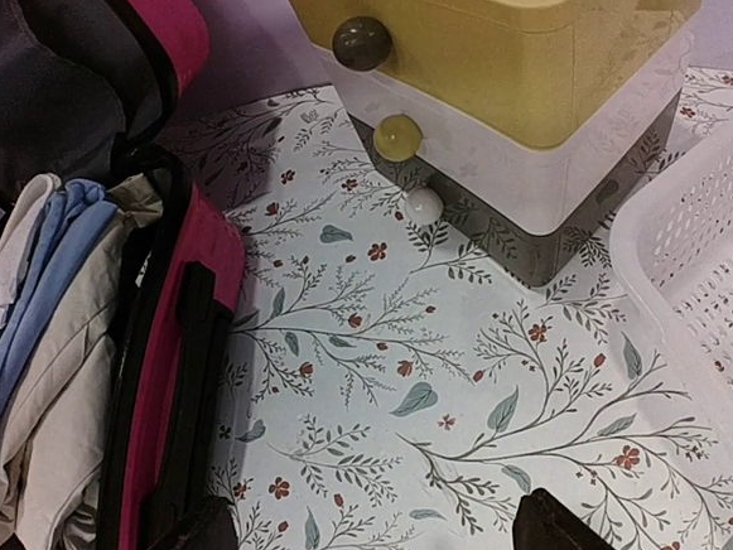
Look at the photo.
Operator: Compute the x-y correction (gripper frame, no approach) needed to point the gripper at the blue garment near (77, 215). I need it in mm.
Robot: Left: 243 millimetres, up: 24 millimetres.
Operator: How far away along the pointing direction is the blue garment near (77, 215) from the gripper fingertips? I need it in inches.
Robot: Roughly 9 inches.
